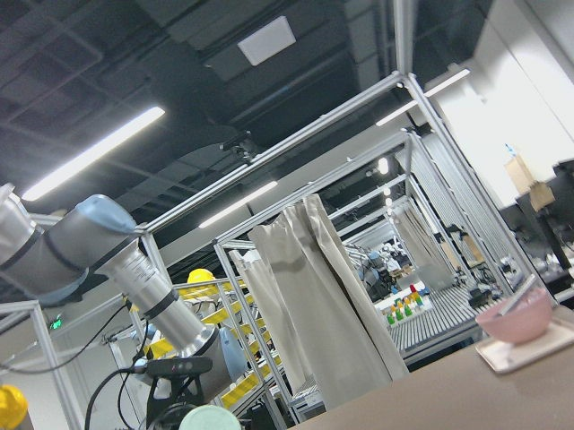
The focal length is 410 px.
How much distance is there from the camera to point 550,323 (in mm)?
1127

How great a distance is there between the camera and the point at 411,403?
3.622 ft

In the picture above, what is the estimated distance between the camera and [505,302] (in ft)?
4.072

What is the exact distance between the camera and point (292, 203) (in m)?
2.161

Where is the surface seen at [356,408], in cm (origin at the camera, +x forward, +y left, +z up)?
(130.9, -21.6, -61.7)

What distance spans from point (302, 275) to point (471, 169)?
105.4cm

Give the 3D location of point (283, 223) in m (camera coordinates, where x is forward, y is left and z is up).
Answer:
(2.201, 0.023, -0.052)

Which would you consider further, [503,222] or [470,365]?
[503,222]

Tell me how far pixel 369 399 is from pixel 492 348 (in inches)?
16.46

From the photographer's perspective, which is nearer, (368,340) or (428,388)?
(428,388)

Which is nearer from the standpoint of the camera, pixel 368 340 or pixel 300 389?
pixel 368 340

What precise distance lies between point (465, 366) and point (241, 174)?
99.3 cm

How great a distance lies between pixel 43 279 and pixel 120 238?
0.567ft

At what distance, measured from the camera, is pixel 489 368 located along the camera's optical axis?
106.5cm

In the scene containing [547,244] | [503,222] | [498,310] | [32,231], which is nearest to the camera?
[32,231]

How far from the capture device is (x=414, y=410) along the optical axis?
1042 mm

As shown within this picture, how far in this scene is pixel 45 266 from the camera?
0.861 meters

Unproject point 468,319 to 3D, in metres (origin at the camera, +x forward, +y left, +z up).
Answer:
(1.898, -0.826, -0.485)

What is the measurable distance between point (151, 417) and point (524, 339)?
0.961m

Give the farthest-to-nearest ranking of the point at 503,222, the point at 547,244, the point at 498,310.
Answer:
the point at 547,244
the point at 503,222
the point at 498,310

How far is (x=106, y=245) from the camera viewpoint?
928 mm

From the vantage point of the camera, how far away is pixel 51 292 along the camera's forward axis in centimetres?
87.9

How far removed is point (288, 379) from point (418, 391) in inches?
51.04
